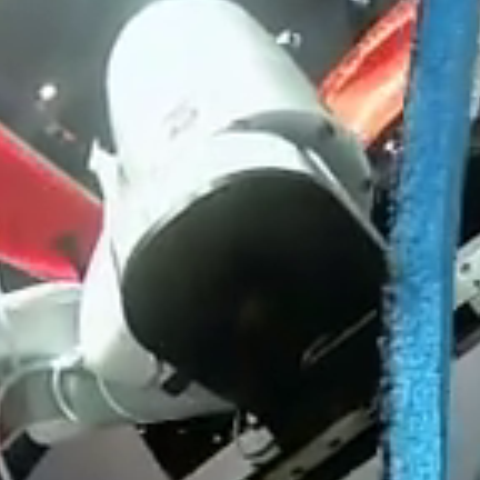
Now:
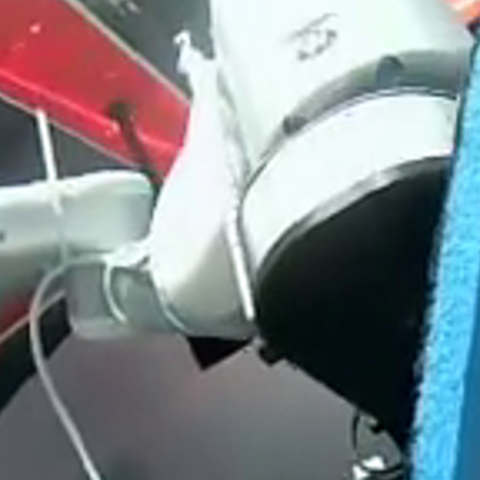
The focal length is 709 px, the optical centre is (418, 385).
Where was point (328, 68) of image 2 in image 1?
[193, 140]
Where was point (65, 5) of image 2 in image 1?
[0, 137]
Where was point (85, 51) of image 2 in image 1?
[23, 182]
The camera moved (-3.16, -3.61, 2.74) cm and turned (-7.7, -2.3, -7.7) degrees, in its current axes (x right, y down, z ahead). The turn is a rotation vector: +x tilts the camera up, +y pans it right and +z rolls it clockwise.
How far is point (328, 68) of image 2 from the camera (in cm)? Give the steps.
In image 1: (193, 140)
Lens distortion: too large to triangulate
Estimated depth: about 20.3 cm
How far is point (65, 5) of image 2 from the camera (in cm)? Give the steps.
In image 1: (0, 137)
Lens distortion: too large to triangulate
Estimated depth: about 481.3 cm
